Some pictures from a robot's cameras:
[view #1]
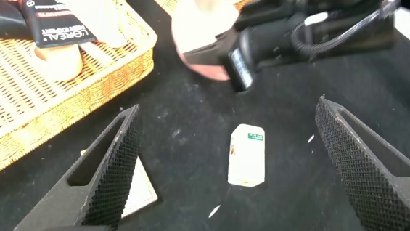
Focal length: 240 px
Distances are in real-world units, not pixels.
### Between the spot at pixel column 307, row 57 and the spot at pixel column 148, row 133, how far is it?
Approximately 23.6 centimetres.

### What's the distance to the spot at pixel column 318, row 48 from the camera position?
19.6 centimetres, roughly.

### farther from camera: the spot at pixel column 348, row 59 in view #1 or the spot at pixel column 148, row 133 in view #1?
The spot at pixel column 348, row 59 in view #1 is the more distant one.

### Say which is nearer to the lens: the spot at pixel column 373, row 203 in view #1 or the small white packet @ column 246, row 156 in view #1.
The spot at pixel column 373, row 203 in view #1, I think.

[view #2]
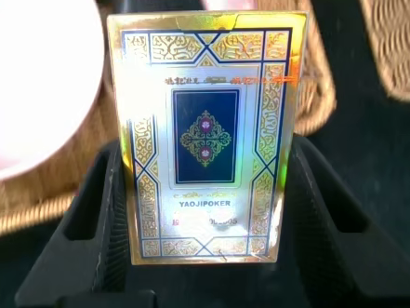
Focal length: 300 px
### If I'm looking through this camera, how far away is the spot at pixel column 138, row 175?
Close to 10.3 centimetres.

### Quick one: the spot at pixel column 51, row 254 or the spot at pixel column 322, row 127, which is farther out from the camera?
The spot at pixel column 322, row 127 is deeper.

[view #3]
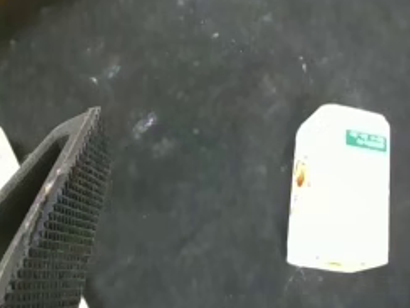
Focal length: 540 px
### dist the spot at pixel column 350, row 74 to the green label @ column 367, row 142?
They're about 7.3 centimetres apart.

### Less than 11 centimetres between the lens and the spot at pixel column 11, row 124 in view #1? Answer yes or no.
No

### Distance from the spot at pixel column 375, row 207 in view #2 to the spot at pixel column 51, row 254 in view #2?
Roughly 28.6 centimetres.

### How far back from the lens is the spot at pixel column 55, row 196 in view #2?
That's 22.7 centimetres.

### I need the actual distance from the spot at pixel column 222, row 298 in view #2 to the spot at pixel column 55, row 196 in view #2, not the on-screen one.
Roughly 16.1 centimetres.

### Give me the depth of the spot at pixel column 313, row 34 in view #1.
Close to 19.4 centimetres.

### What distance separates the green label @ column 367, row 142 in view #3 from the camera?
Around 27.7 centimetres.

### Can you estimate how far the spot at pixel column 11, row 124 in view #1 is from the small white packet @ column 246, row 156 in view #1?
Roughly 27.5 centimetres in a straight line.

